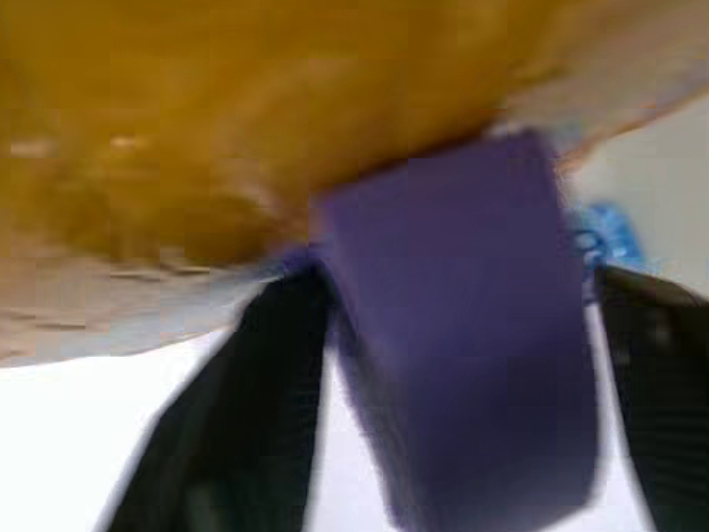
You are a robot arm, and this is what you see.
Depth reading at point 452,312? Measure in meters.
0.073
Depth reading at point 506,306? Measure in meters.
0.074
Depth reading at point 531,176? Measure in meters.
0.071
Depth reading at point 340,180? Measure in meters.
0.073
